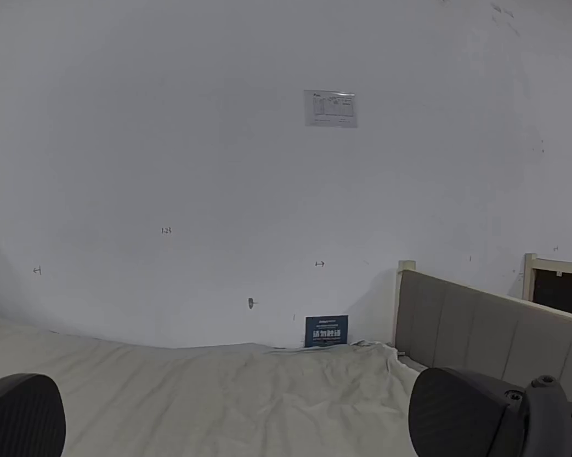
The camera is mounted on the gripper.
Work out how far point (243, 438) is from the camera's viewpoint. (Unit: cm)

About 58.4cm.

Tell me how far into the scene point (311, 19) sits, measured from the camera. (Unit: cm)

About 122.2cm.

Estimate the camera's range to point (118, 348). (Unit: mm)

About 1004mm.

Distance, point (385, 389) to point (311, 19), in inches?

About 58.0in.

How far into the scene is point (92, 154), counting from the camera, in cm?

About 111.2cm.

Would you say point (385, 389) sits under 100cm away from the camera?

Yes.

